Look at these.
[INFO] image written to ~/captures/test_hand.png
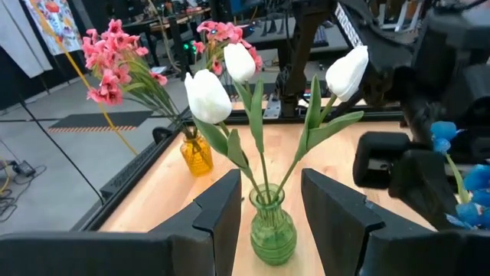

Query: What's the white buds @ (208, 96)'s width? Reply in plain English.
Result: I'd estimate 0.032 m.
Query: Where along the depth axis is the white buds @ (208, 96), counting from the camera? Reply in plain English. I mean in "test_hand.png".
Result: I'd estimate 0.201 m.
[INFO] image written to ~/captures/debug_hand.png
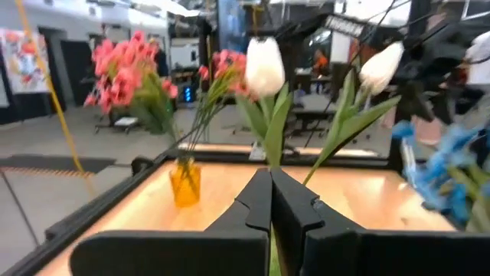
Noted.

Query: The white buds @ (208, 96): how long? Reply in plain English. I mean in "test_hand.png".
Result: Somewhere around 0.046 m.
